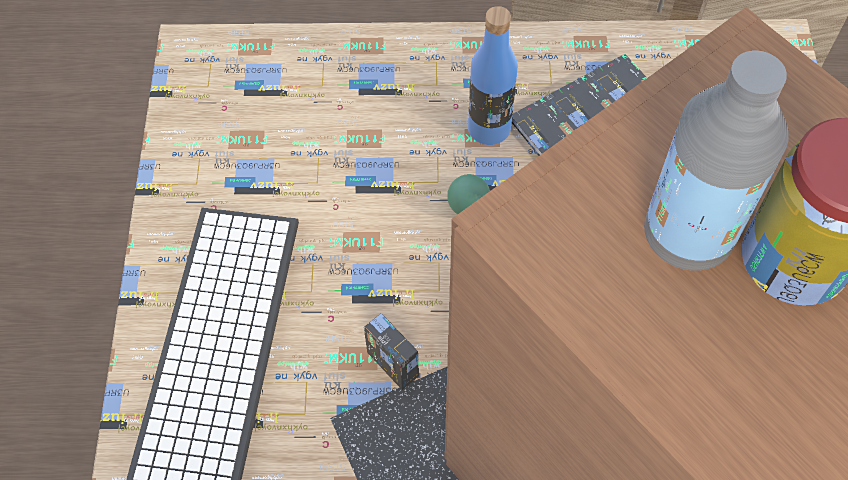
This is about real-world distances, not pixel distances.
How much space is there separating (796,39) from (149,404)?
1.036 meters

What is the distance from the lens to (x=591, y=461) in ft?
2.592

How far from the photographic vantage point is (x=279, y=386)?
127.7 cm

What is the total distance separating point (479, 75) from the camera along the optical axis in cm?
132.4

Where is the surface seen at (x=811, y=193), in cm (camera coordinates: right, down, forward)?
(22.5, -2.7, 60.8)

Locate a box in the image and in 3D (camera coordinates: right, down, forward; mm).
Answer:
[391, 351], at (-38, 129, 1211)

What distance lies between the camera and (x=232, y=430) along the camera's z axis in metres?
1.233

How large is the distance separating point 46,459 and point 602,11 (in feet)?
4.953

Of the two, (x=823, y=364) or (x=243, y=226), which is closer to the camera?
(x=823, y=364)

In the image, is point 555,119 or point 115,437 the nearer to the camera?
point 115,437

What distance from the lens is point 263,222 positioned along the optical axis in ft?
4.488

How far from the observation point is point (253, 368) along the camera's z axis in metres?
1.271

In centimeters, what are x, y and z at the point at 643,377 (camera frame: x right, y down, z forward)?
(14.3, 8.9, 68.1)

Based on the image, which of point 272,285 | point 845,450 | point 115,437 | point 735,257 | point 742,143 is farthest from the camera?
point 272,285

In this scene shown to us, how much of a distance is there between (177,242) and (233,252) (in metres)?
0.084

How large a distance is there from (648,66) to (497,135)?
10.23 inches

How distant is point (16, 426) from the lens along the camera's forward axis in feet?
7.289

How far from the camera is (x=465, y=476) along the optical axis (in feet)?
3.873
